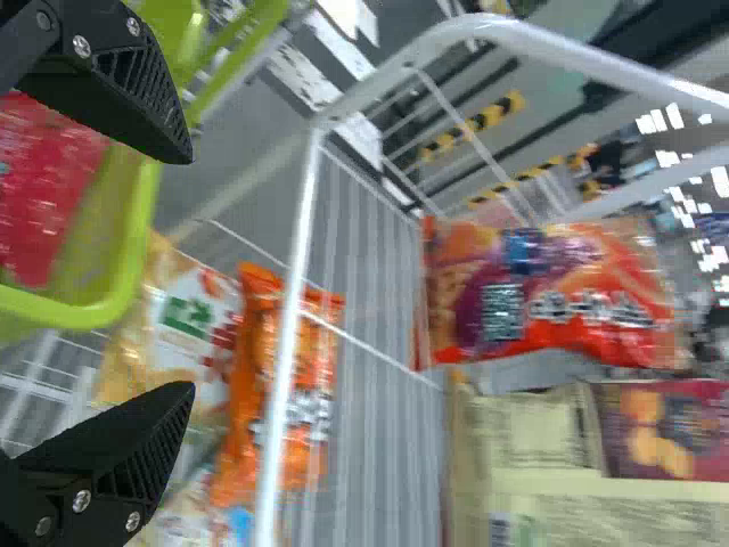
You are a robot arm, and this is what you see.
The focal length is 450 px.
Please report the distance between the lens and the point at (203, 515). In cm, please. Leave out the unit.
39.8
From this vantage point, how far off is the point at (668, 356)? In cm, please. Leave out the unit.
33.8
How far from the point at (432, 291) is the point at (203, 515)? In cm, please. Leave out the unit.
28.8
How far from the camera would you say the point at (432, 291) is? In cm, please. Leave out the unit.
41.2
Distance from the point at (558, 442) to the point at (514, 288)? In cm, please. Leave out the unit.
12.8
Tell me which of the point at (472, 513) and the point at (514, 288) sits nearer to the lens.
point at (472, 513)
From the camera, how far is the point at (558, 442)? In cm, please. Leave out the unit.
29.4
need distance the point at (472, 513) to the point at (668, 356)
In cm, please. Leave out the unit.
18.9
